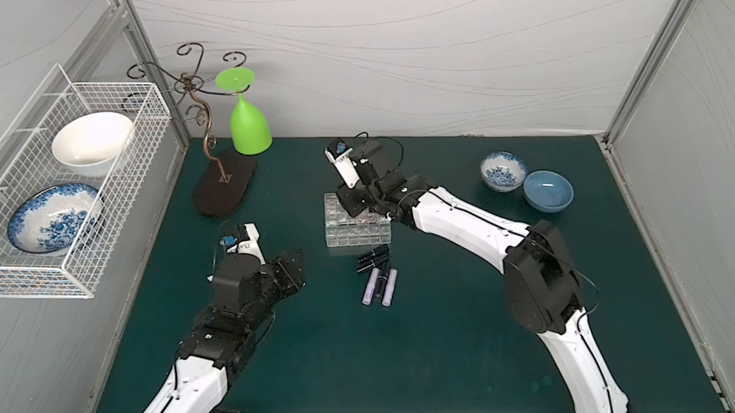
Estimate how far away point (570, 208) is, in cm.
105.4
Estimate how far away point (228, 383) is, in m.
0.578
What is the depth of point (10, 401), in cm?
67.0
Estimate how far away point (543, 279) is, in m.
0.603
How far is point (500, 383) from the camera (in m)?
0.830
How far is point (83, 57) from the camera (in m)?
0.817
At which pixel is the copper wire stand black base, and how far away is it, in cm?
(220, 189), 111.1 cm
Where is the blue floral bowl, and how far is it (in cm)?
(503, 172), 114.4 cm
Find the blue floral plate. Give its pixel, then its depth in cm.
(51, 218), 65.7 cm
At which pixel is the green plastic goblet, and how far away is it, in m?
(250, 134), 0.936 m
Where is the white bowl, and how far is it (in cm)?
(102, 136), 73.6 cm
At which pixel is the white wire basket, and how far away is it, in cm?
(42, 212), 64.6 cm
